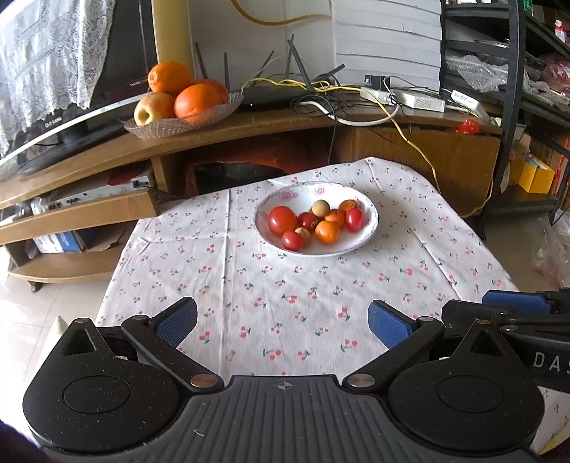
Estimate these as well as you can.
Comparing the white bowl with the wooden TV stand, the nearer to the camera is the white bowl.
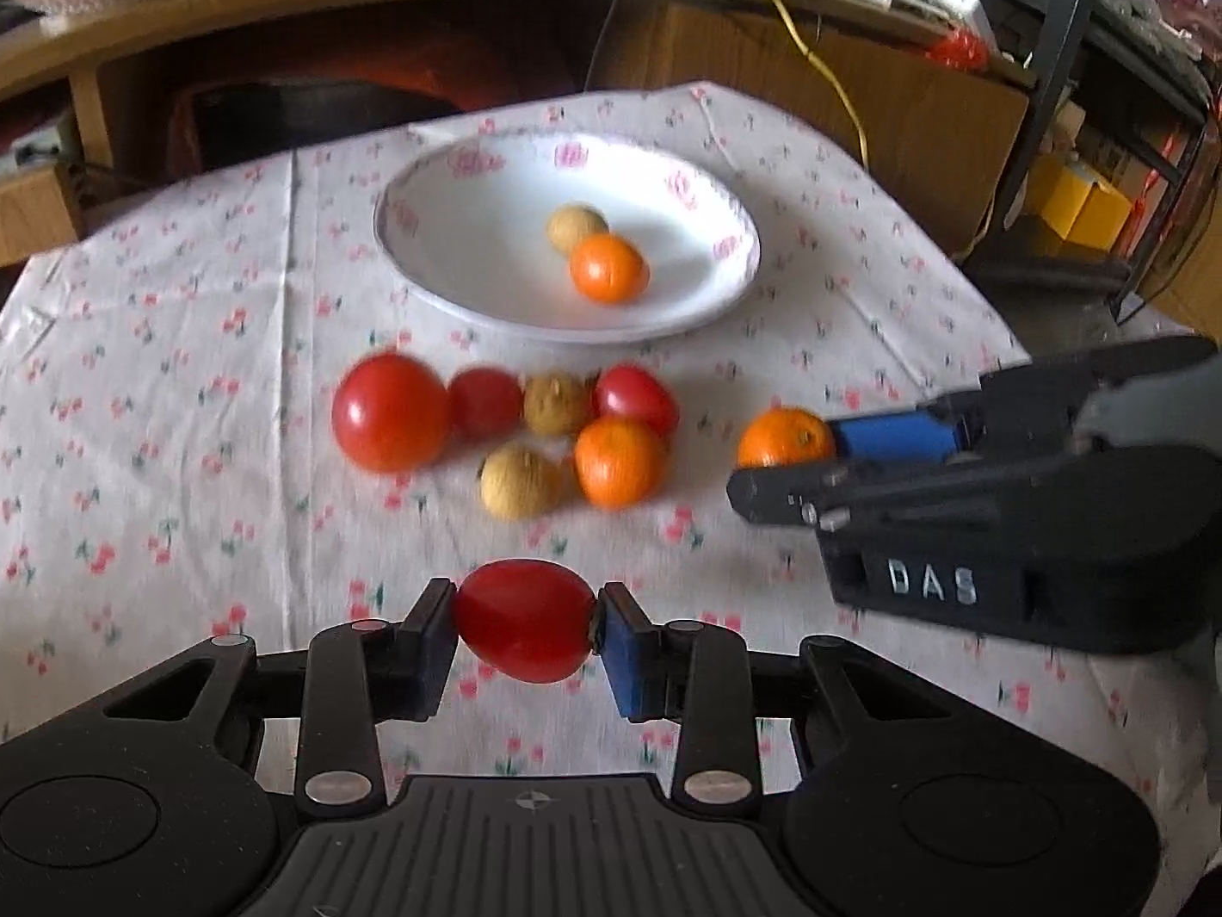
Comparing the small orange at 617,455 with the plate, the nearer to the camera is the small orange.
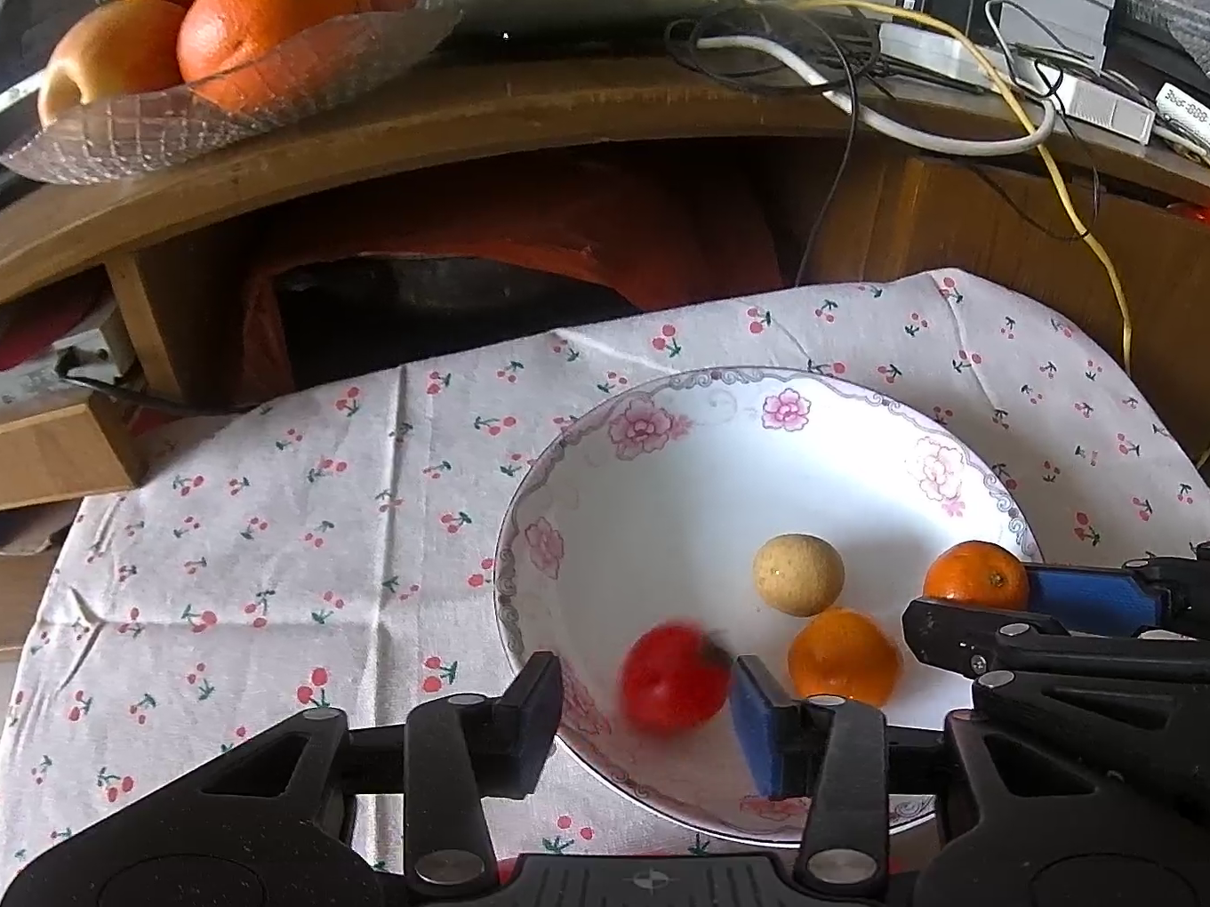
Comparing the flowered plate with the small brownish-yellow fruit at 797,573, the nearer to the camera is the small brownish-yellow fruit.
